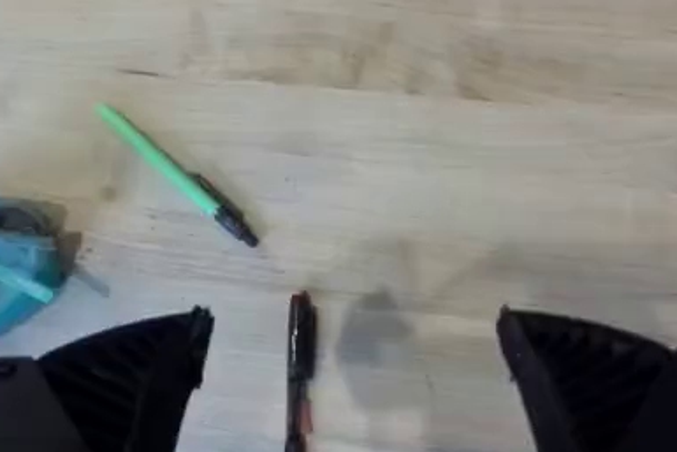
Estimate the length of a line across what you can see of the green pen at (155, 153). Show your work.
Real span ≈ 14.9 cm
Edges: (99, 104), (258, 243)
Span in the image = √((258 − 99)² + (243 − 104)²) = 211 px
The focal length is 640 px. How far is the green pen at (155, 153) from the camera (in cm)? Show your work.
Depth = focal length × real span ÷ span in the image = 640 × 14.9 ÷ 211 = 45.2 cm
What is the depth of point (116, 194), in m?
0.442
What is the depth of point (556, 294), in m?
0.395
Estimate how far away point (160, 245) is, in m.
0.436
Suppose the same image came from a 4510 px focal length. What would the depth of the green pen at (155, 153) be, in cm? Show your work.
Depth = focal length × real span ÷ span in the image = 4510 × 14.9 ÷ 211 = 318.5 cm
